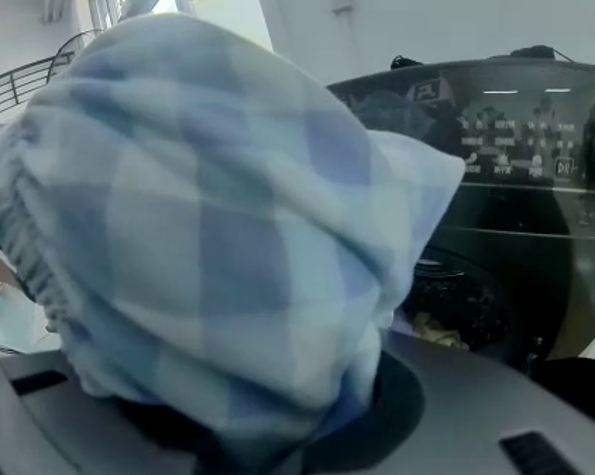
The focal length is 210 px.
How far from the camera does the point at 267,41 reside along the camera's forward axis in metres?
0.996

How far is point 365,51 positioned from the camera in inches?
24.94

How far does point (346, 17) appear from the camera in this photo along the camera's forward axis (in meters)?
0.569

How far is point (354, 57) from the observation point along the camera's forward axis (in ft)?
2.186

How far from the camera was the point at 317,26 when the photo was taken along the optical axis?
2.074 ft
